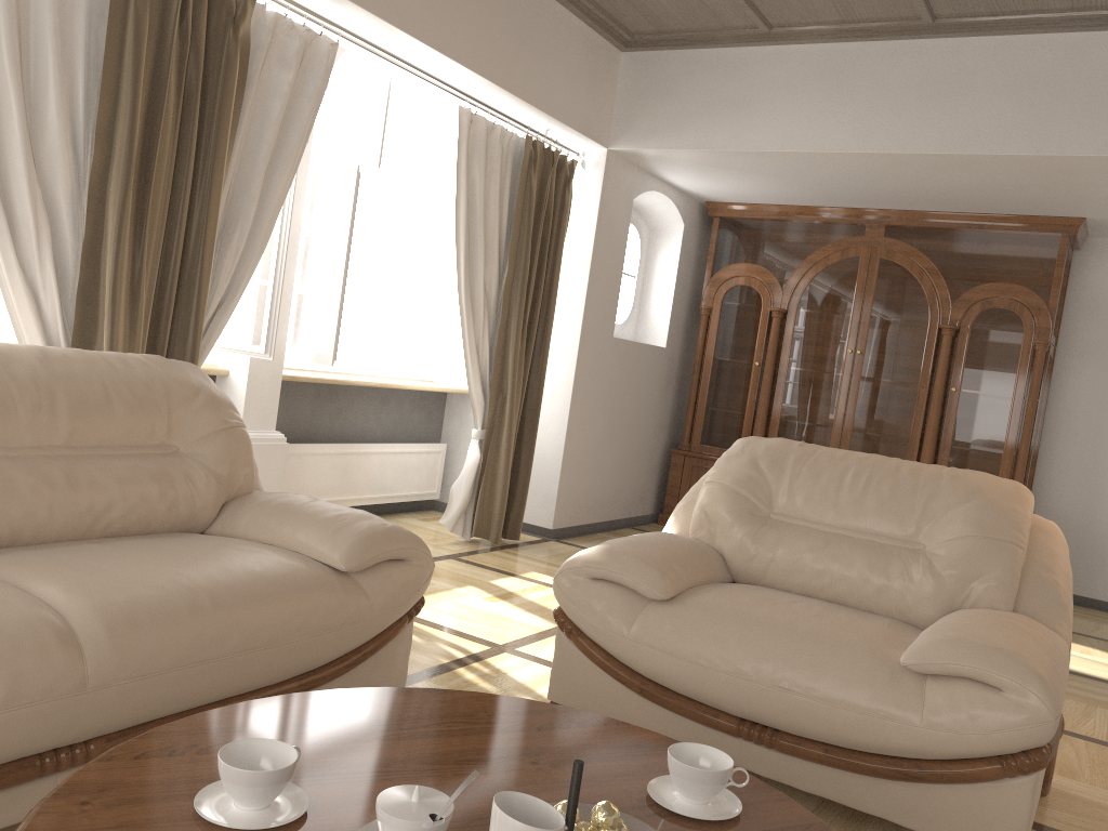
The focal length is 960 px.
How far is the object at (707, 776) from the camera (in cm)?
150.7
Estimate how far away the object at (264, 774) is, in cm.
130.1
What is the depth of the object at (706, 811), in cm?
151.3
